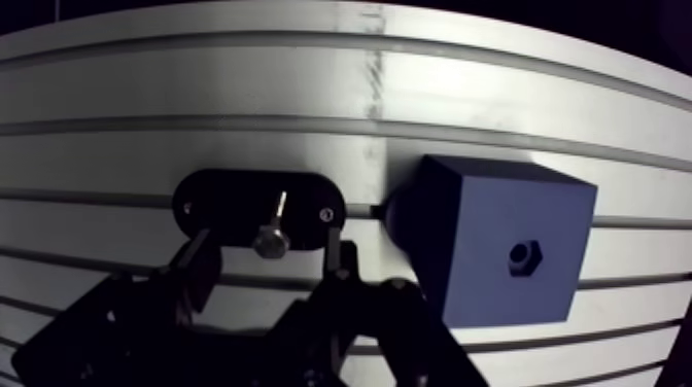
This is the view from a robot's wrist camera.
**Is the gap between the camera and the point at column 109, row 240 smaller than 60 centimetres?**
Yep.

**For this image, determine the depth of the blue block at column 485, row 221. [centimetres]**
16.5 centimetres.

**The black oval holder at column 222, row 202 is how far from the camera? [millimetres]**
222 millimetres.

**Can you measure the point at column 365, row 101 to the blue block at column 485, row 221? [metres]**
0.099 metres.

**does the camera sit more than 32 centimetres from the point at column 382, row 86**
Nope.

